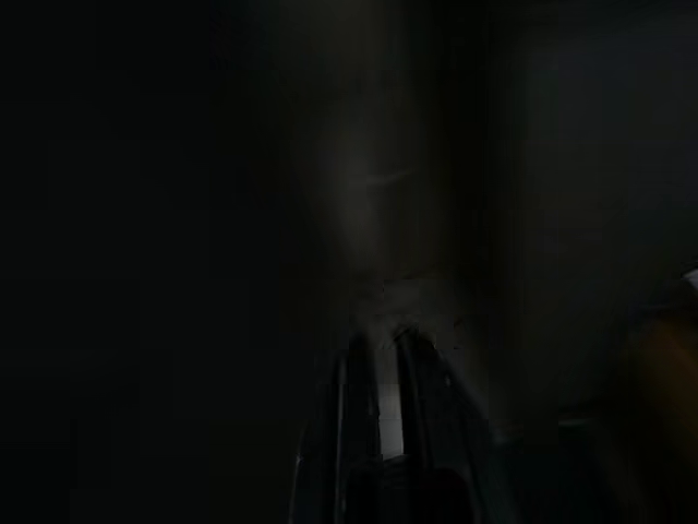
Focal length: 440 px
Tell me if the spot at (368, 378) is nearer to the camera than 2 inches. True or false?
False
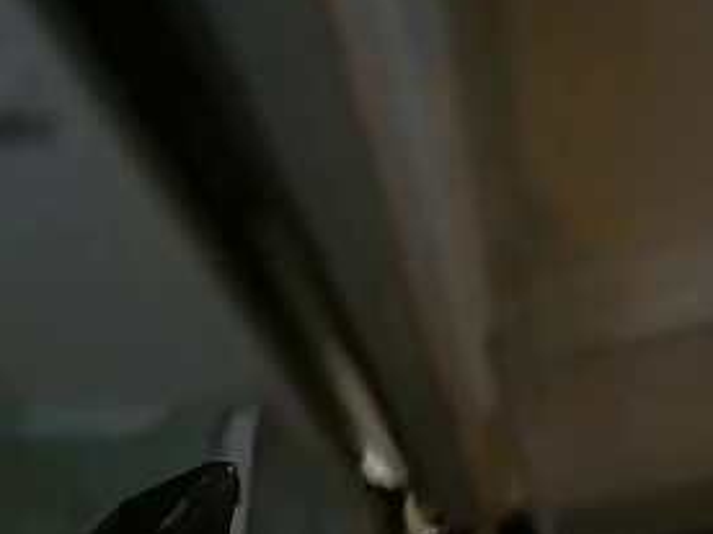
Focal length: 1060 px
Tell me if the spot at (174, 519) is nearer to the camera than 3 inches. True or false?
False
